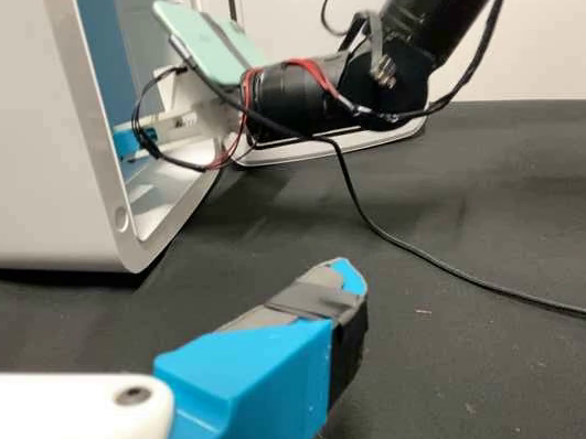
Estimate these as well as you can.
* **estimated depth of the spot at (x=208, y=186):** 528 mm
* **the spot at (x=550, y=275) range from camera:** 341 mm
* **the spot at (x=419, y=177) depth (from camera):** 512 mm
